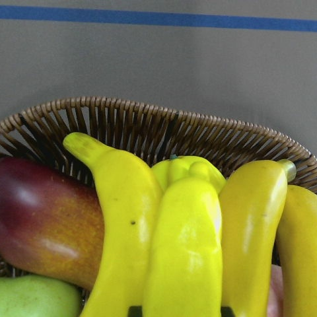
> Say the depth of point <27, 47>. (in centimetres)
23.1 cm
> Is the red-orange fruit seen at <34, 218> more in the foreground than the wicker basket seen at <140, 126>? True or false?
true
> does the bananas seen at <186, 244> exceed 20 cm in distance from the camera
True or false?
false
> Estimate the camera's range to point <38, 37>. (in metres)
0.231 m
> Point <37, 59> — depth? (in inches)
9.2 in
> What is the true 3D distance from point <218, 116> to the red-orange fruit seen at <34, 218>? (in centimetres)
16.6 cm
